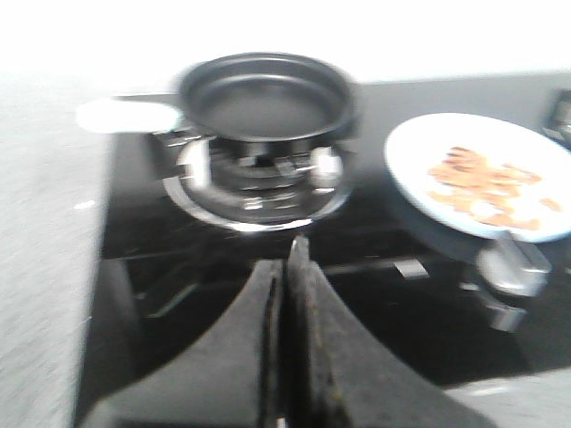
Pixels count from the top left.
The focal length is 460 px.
Determine whether pixel (256, 214) or pixel (413, 12) is closer to the camera.
Answer: Pixel (256, 214) is closest.
farther from camera: pixel (182, 362) or pixel (410, 131)?
Answer: Pixel (410, 131) is further away.
Looking at this photo, is pixel (50, 59) farther from the camera than pixel (460, 192)?
Answer: yes
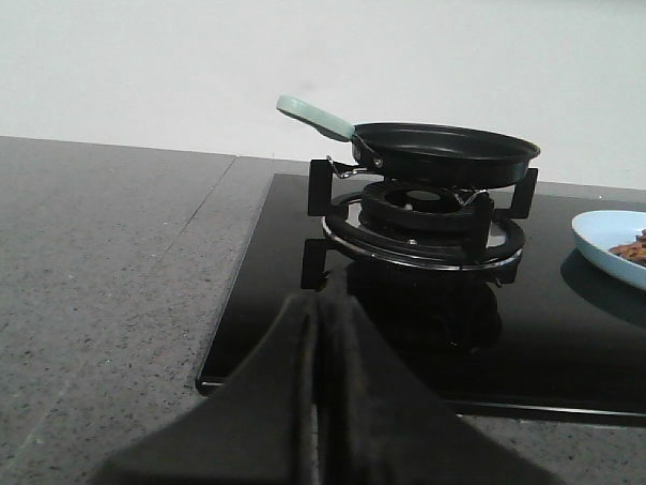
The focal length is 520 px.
Determine whether pixel (77, 84) or pixel (338, 135) is closer to the camera.
Answer: Pixel (338, 135) is closest.
farther from camera: pixel (442, 11) or pixel (508, 261)?
Answer: Pixel (442, 11) is further away.
Looking at this photo, is pixel (310, 91) farther from the camera than pixel (502, 229)?
Answer: yes
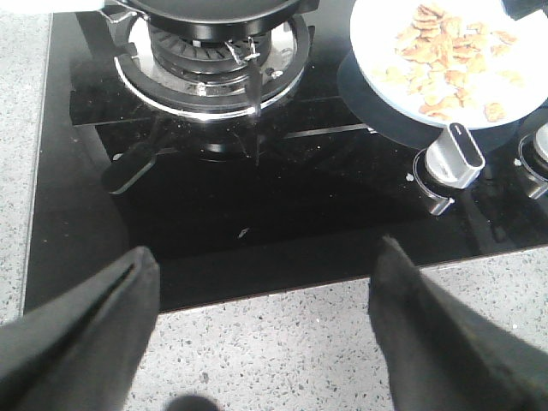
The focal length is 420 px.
Determine whether pixel (74, 366) or pixel (230, 202) is closer to the camera.
Answer: Pixel (74, 366) is closest.
farther from camera: pixel (253, 372) or pixel (229, 217)?
Answer: Pixel (229, 217) is further away.
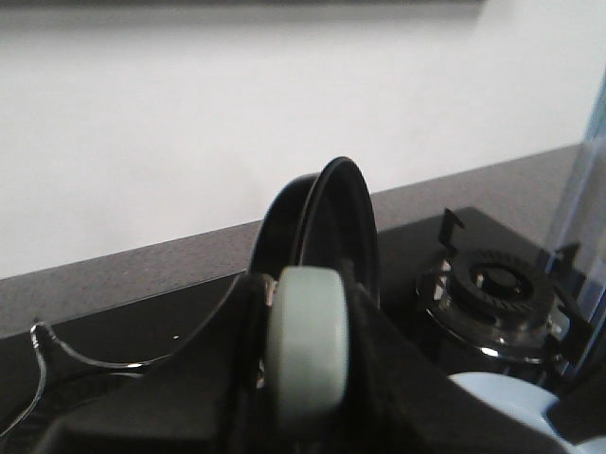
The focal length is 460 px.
Determine whether pixel (26, 148) or pixel (269, 93) is closer to the camera.
Answer: Pixel (26, 148) is closest.
farther from camera: pixel (24, 260) or pixel (343, 310)?
Answer: Pixel (24, 260) is further away.
